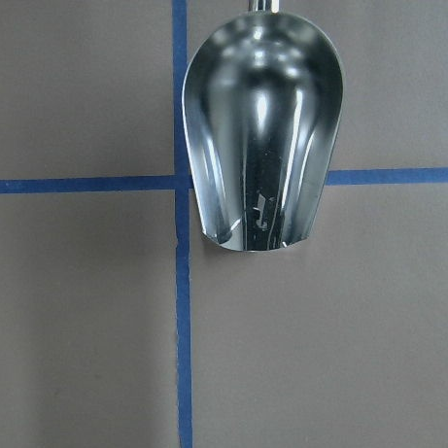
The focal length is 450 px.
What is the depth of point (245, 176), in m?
0.290
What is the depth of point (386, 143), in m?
0.306
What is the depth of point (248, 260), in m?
0.315
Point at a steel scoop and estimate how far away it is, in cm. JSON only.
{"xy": [262, 87], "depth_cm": 27.9}
